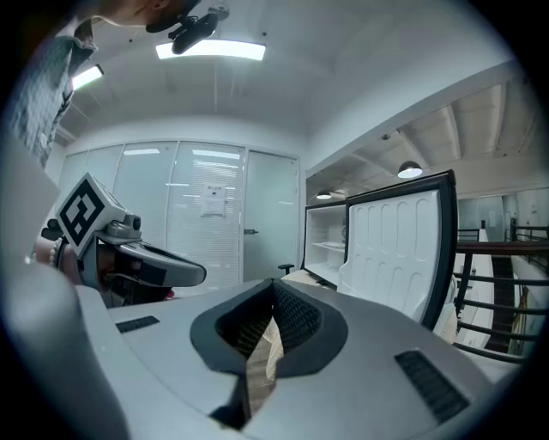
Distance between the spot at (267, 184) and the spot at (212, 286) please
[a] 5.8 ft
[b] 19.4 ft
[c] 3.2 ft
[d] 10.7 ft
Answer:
[a]
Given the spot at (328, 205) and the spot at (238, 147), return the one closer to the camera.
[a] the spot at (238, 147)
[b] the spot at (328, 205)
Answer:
[b]
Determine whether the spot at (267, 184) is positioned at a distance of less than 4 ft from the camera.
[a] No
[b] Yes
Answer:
[a]
